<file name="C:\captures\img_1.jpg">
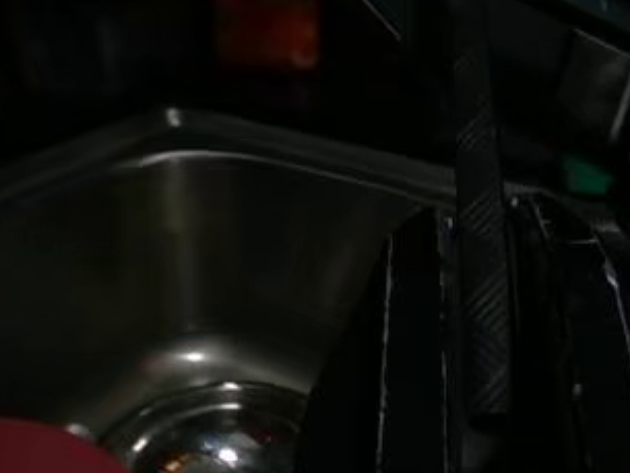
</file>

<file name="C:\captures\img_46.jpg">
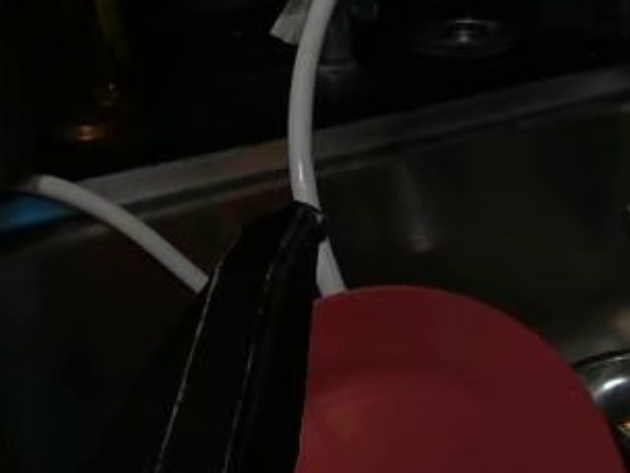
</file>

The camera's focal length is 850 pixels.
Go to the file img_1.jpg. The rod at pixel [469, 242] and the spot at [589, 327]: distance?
18 millimeters
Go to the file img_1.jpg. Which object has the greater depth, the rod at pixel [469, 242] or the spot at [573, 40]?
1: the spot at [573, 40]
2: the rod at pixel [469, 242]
1
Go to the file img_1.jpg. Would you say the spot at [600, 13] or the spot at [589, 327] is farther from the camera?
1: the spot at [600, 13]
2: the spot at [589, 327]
1
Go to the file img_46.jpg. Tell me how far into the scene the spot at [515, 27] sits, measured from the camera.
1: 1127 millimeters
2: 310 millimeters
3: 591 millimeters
3
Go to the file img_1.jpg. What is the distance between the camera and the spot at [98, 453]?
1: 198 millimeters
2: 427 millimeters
2
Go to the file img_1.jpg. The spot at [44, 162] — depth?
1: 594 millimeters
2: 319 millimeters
1
